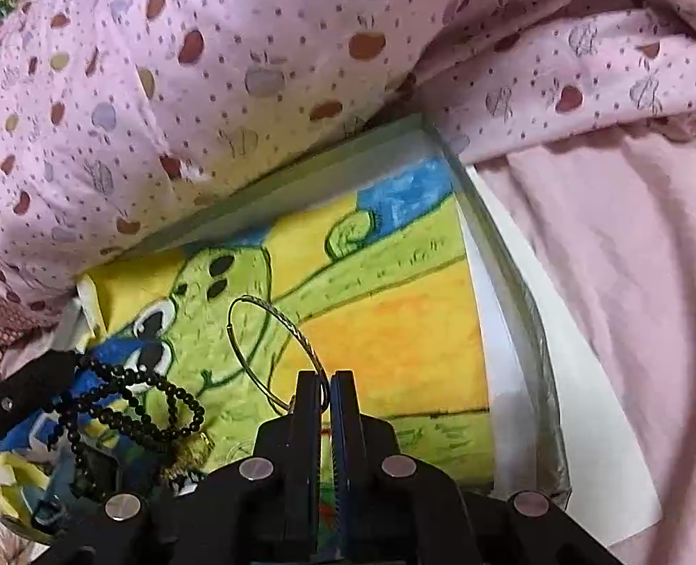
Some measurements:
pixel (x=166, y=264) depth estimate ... 13.2 in
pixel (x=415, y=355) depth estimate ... 7.6 in
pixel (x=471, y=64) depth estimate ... 9.6 in
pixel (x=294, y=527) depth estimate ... 2.8 in
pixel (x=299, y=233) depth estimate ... 11.5 in
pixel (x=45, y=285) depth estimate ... 12.0 in
